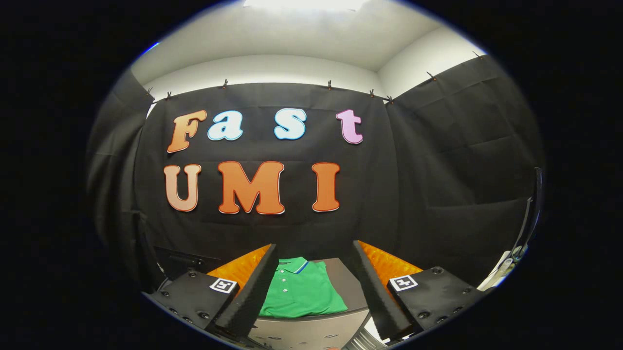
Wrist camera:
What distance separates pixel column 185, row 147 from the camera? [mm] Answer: ~752 millimetres
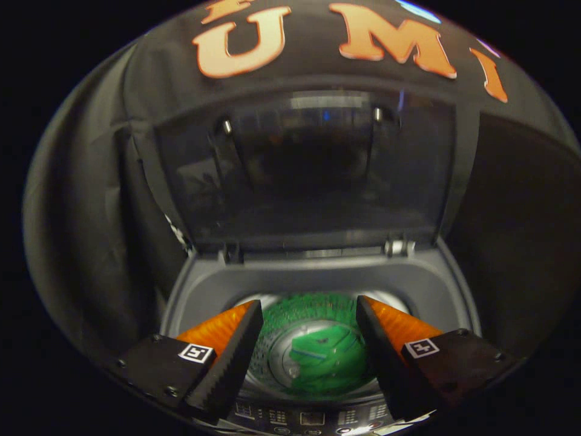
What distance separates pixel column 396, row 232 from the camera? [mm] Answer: ~240 millimetres
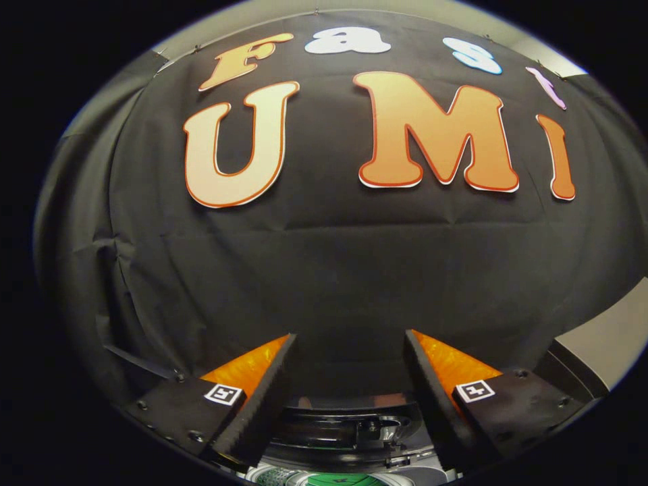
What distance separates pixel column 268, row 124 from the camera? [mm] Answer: ~386 millimetres
